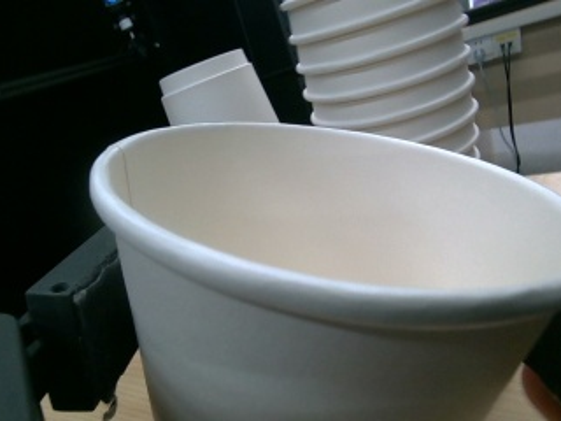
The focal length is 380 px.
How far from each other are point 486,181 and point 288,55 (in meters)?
1.497

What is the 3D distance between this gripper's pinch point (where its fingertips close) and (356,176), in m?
0.023

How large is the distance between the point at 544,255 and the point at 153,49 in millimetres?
1512

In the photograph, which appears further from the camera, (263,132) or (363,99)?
(363,99)

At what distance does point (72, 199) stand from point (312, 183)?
1.221 meters

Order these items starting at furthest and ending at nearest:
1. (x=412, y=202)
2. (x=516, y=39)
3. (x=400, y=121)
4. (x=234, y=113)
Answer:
(x=516, y=39) → (x=234, y=113) → (x=400, y=121) → (x=412, y=202)

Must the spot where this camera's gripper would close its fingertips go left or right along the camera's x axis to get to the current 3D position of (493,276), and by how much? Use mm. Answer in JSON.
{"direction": "right", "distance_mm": 37}

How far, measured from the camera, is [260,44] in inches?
58.01

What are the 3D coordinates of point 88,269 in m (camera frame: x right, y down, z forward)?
(-0.035, 0.011, 0.069)

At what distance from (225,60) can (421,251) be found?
177 millimetres

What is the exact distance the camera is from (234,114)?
0.233 m

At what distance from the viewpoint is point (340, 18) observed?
0.164 m

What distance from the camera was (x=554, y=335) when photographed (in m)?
0.071

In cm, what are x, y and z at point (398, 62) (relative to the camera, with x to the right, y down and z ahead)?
(5.2, -6.5, 16.5)

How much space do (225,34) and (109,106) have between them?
48.1 centimetres

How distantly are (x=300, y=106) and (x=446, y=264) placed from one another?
1549 millimetres

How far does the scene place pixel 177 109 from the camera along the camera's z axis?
0.772 ft

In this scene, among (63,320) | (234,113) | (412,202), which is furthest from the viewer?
(234,113)

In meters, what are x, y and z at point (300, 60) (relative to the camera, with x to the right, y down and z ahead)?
(0.010, -0.076, 0.194)

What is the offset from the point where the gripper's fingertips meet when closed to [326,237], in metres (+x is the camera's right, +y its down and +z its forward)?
(0.005, 0.003, 0.013)

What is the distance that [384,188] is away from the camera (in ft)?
0.373

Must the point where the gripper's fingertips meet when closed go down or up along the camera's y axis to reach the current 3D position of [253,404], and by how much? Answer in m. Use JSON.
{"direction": "down", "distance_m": 0.022}

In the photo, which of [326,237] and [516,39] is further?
[516,39]

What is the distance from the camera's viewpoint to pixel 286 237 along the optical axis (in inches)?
4.88

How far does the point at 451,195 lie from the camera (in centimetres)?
9.7

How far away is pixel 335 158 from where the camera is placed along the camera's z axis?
0.120 m

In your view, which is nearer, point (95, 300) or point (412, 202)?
point (95, 300)
